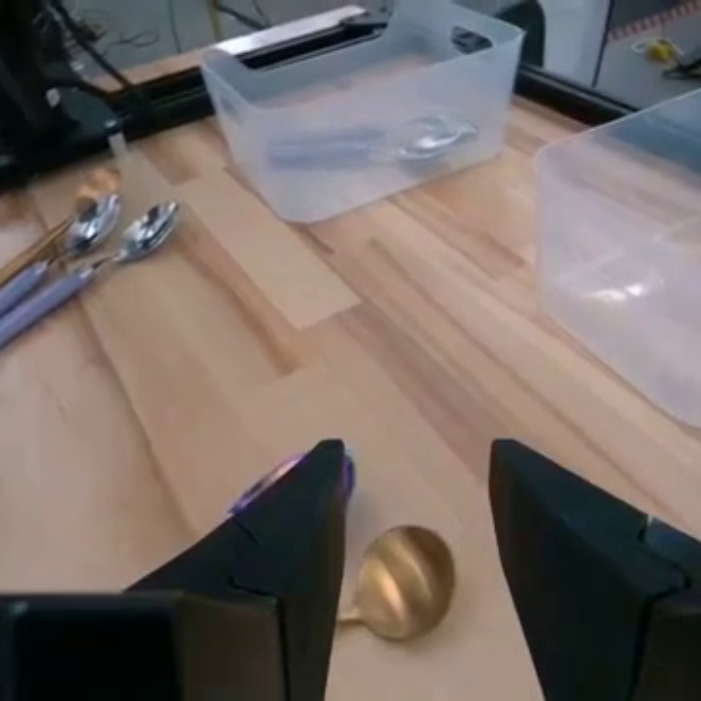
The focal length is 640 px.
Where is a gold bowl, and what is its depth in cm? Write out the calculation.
Position in the image: (402, 577)
Endpoints: (383, 639), (426, 528)
Span in the image = sqrt((426 - 383)**2 + (639 - 528)**2) = 119 px
Actual span ~ 4.0 cm
Distance from the camera = focal length * actual span / span in the image = 640 * 4.0 / 119 = 21.5 cm
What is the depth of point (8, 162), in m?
0.485
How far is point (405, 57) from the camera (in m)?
0.519
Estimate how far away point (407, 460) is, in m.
0.276
